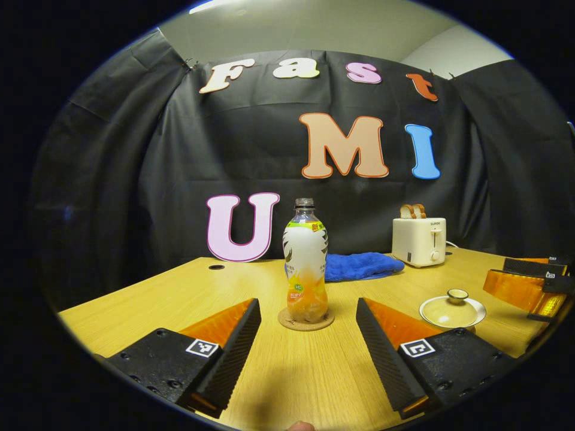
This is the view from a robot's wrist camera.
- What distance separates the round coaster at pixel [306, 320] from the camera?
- 0.233 m.
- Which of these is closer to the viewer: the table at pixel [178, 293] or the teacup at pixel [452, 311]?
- The teacup.
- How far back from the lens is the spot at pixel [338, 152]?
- 0.679 m.
